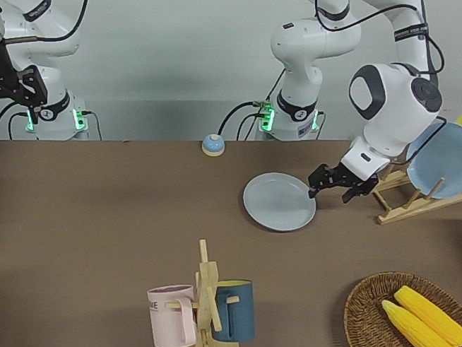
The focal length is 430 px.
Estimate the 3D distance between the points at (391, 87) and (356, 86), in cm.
7.4
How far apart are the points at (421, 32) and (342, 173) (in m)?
0.313
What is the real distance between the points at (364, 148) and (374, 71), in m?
0.147
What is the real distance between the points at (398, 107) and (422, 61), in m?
0.168
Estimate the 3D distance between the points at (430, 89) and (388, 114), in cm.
7.9
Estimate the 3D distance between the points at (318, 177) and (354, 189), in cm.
10.2
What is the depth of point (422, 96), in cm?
76.6
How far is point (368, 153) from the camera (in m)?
0.869
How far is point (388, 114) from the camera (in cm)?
81.2
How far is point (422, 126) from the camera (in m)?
0.793
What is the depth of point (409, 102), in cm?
77.4
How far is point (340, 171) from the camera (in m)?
0.954
